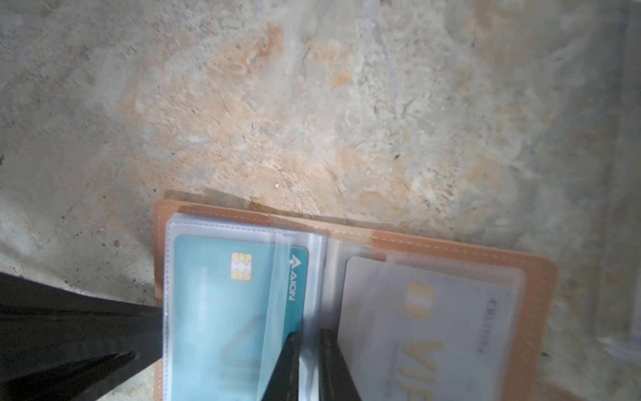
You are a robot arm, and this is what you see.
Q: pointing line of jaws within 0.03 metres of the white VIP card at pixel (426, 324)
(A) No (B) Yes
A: A
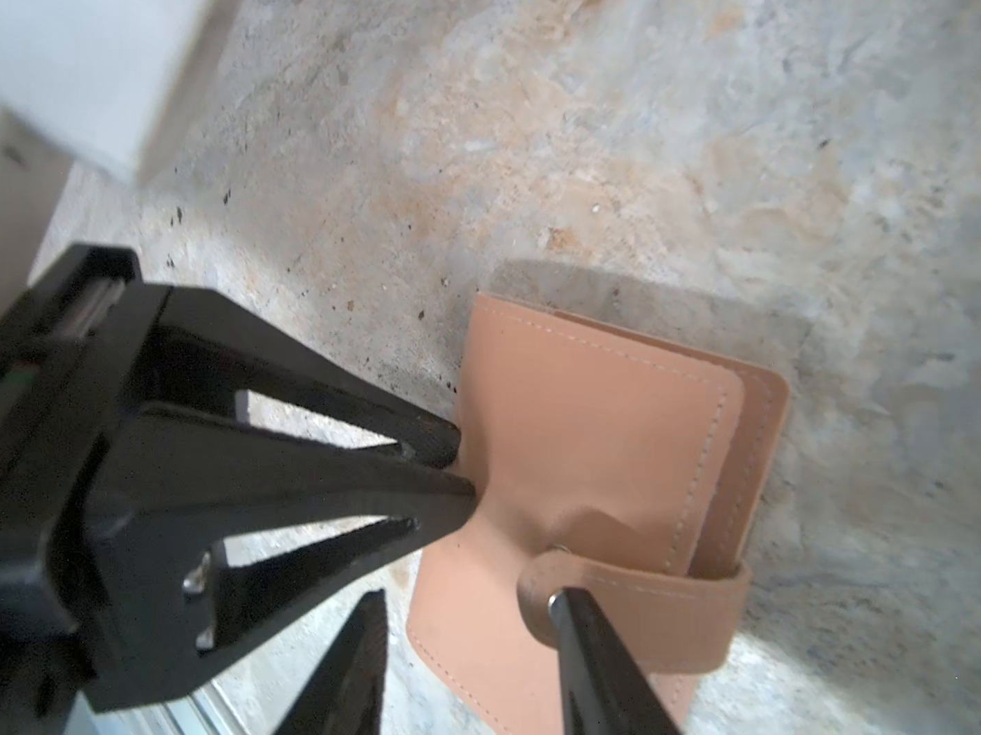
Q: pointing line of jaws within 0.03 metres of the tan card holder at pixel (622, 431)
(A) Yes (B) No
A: B
